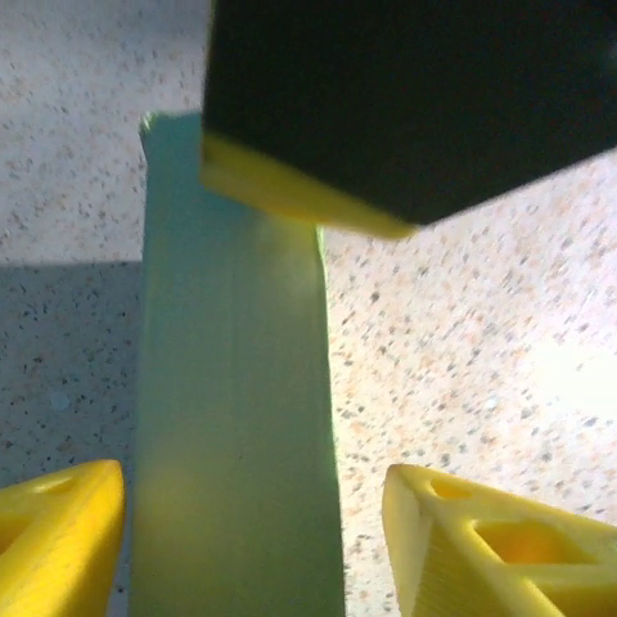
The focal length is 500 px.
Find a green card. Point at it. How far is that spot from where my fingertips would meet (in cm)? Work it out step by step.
Where the fingertips would meet: at (252, 491), depth ≈ 9.3 cm
Green card: at (235, 523), depth ≈ 8.7 cm
Forward = object depth − fingertip depth = 8.7 − 9.3 = -0.6 cm
Right of the fingertips ≈ -0.3 cm
Down from the fingertips ≈ 0.3 cm
Total distance = √(forward² + right² + down²) = √((-0.6)² + (-0.3)² + 0.3²) = 0.7 cm
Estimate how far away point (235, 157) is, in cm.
6.3
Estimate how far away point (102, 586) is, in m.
0.083
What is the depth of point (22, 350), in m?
0.210
